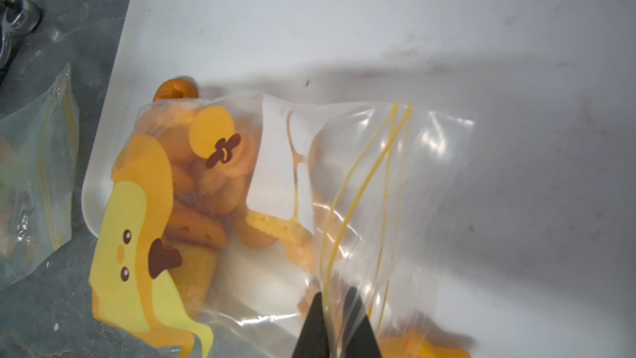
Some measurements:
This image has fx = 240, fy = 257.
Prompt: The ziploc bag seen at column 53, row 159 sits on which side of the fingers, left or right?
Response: Left.

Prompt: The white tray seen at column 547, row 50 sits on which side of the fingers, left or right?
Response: Right.

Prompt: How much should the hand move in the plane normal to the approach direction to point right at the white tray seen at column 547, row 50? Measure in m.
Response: 0.111 m right, 0.087 m up.

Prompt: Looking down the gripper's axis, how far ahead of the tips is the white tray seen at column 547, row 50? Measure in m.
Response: 0.076 m.

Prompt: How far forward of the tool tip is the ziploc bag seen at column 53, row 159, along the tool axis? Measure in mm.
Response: 170 mm.

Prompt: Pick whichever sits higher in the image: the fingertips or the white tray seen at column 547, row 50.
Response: The white tray seen at column 547, row 50.

